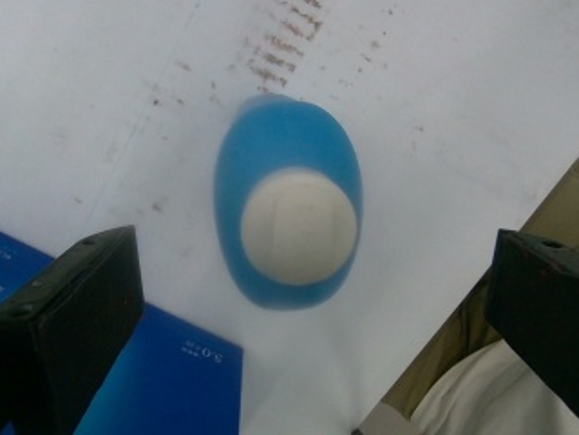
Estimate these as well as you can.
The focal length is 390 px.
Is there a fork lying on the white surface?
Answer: No, there is no fork on the white surface.
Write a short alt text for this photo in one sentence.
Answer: A blue object with a round white top sits on a marked white surface between two dark gripper fingers.
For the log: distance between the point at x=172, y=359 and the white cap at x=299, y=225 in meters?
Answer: 0.221
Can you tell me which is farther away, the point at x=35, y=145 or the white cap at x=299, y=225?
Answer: point at x=35, y=145
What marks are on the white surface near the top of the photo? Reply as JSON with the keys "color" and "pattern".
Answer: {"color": "brown", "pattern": "a row of short smudged dashes"}
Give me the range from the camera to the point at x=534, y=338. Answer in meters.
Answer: 0.083
